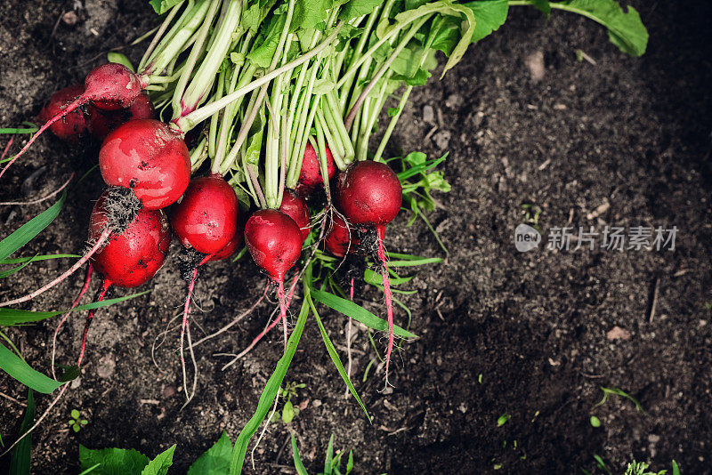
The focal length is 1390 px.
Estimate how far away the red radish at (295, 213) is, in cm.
61.5
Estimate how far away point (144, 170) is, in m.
0.58
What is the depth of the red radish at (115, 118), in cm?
60.7
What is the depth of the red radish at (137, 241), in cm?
59.9
